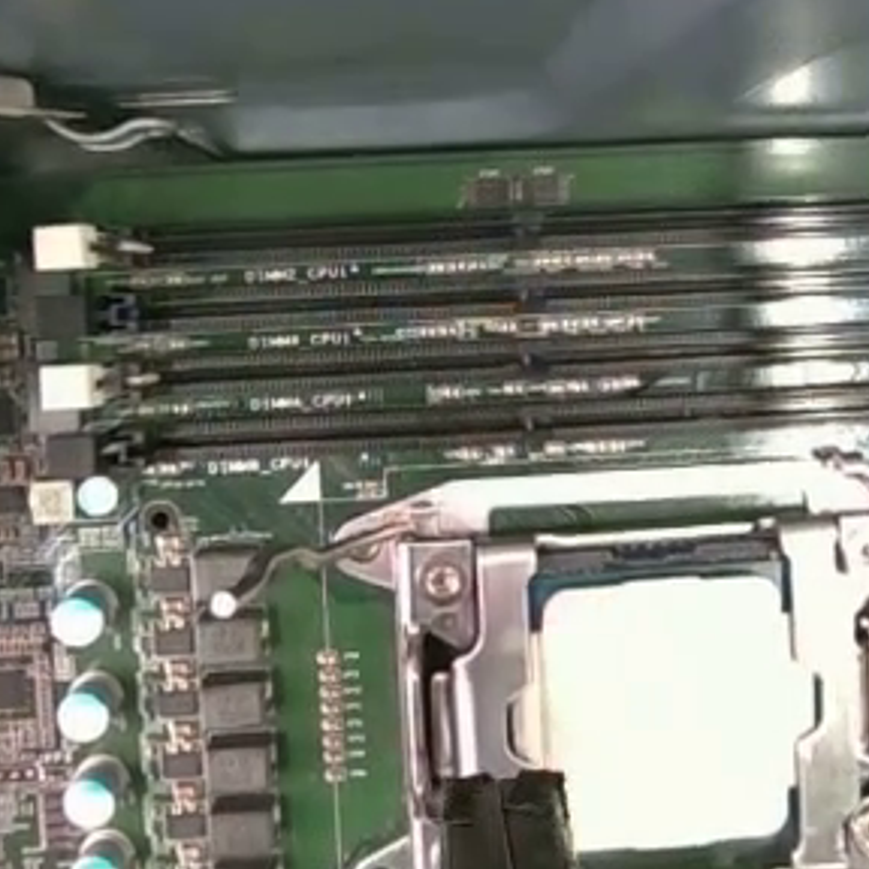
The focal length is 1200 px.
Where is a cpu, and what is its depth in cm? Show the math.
Pixel: (665, 710)
Edges: (541, 715), (813, 715)
Size in the image = 813 - 541 = 272 px
Actual size ~ 4.5 cm
Depth = focal length * actual size / size in the image = 1200 * 4.5 / 272 = 19.9 cm
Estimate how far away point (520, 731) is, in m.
0.192
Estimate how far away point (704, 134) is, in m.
0.189
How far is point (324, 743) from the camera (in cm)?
19.7
